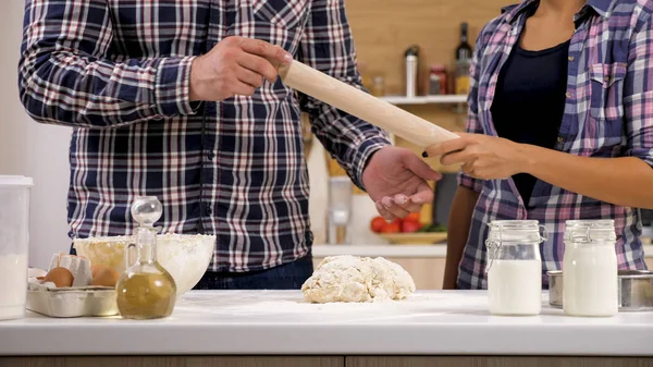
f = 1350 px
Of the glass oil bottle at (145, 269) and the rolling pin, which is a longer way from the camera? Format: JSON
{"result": "rolling pin"}

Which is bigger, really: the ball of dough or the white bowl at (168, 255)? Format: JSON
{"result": "white bowl"}

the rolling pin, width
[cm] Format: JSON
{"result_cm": 5}

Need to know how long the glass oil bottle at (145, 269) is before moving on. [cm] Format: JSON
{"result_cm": 20}

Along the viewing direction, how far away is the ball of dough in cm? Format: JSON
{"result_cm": 245}

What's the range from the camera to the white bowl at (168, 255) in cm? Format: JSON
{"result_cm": 238}

